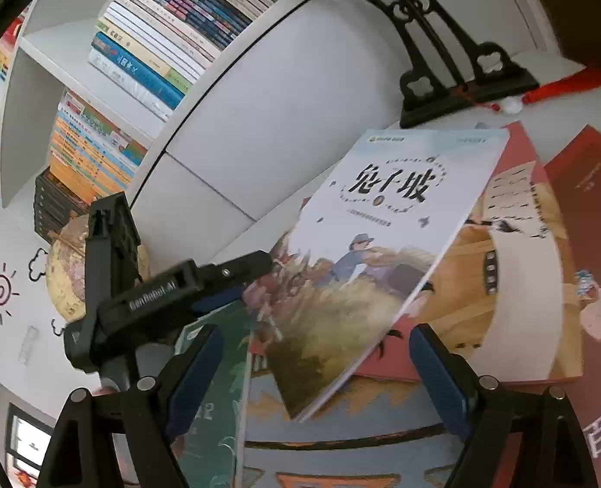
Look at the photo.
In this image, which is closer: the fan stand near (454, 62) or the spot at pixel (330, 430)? spot at pixel (330, 430)
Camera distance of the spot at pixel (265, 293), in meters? 0.233
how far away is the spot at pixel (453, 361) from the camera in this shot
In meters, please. 0.075
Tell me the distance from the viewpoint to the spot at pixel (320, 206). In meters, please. 0.253
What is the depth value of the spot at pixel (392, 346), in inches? 4.8
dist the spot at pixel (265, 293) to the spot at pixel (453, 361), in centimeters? 17.9
